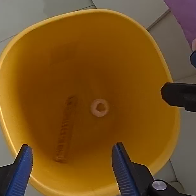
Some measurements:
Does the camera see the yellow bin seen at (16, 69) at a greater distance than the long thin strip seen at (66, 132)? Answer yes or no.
no
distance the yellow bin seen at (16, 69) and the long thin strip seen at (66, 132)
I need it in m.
about 0.202 meters
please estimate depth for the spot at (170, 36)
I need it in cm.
about 41.0 centimeters
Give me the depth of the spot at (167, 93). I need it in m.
about 0.139 meters
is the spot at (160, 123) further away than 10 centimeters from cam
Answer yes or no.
yes
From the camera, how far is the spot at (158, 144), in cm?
about 24.8 centimeters
